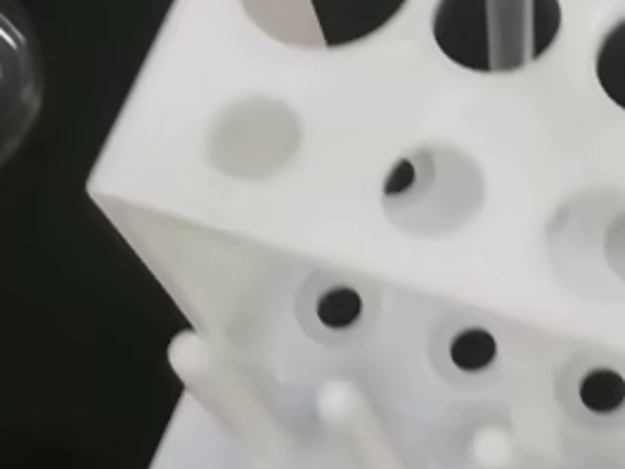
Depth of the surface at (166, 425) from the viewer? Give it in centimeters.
31.2 centimeters
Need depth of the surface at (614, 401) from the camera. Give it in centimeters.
29.4 centimeters
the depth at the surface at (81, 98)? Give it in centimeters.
34.6 centimeters
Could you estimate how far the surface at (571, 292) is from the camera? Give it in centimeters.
21.5 centimeters
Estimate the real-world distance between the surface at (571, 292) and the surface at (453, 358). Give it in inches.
3.6 inches
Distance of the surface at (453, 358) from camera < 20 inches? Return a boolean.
true
